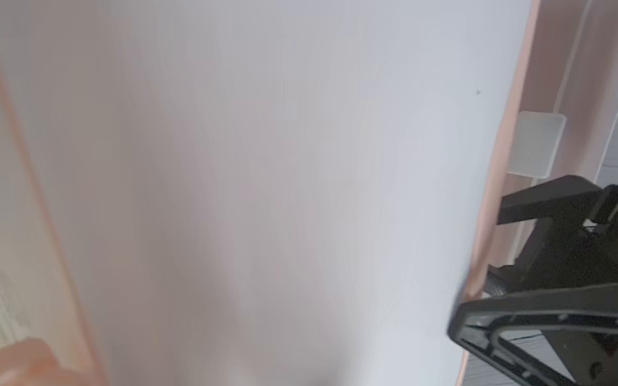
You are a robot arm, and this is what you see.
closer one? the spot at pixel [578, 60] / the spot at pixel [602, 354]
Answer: The closer one is the spot at pixel [602, 354].
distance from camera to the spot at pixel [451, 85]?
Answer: Maybe 9.9 centimeters.
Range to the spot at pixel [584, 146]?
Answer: Roughly 36.2 centimeters.
